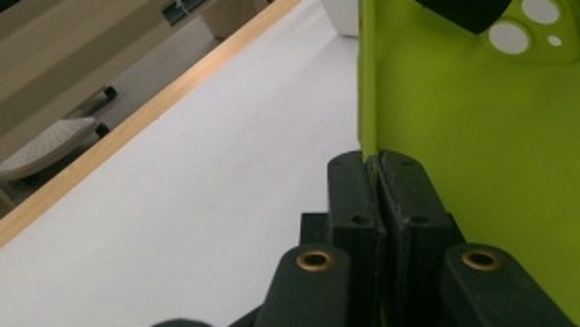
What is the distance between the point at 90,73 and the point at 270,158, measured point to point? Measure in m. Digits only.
1.274

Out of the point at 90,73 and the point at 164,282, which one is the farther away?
point at 90,73

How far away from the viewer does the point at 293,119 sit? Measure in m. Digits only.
0.376

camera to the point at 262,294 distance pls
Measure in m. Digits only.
0.263

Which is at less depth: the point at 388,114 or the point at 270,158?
point at 388,114

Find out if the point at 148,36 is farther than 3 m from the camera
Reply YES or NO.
NO

